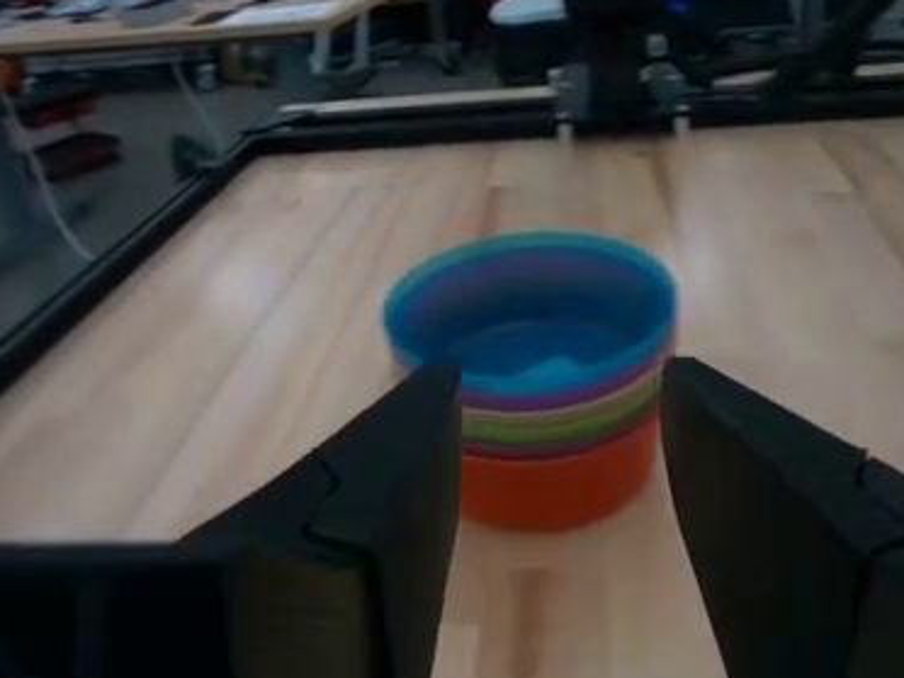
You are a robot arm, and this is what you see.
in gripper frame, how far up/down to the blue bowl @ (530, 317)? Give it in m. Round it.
down: 0.10

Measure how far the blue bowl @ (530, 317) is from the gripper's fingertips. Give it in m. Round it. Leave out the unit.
0.27

